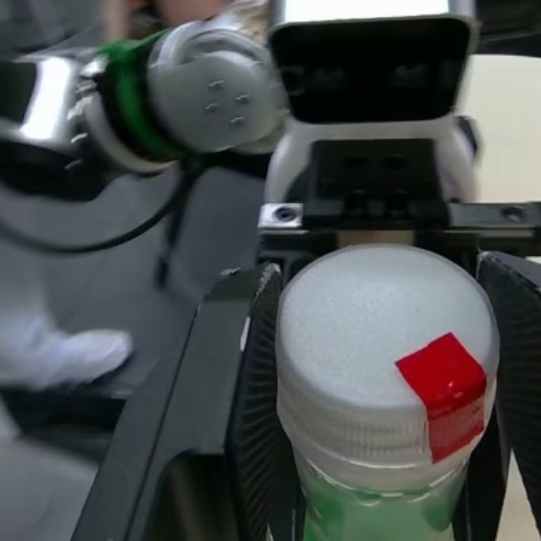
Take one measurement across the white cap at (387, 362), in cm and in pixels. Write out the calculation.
True size ≈ 4.0 cm
Opposite edges: (387, 245), (387, 488)
Size in pixels = 488 - 245 = 243 px
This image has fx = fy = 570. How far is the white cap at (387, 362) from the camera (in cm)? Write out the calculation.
Depth = focal length × true size / size in pixels = 570 × 4.0 / 243 = 9.4 cm
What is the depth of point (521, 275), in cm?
8.3
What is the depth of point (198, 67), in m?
0.245
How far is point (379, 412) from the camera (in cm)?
7.5
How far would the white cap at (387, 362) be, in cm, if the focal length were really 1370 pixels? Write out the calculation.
Depth = focal length × true size / size in pixels = 1370 × 4.0 / 243 = 22.6 cm
